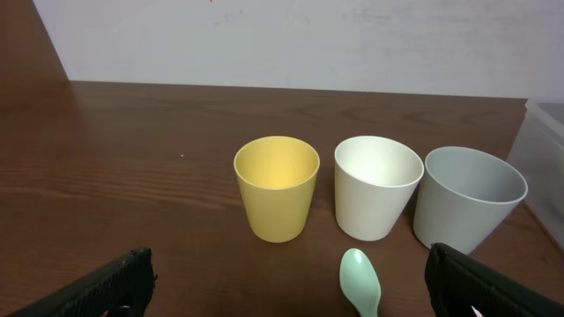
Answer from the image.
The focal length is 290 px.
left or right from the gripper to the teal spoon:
right
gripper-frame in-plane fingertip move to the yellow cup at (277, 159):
0.3 inches left, 2.3 inches down
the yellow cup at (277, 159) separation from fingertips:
7.9 inches
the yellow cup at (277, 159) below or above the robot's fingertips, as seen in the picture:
above
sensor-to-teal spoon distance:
9.2 inches
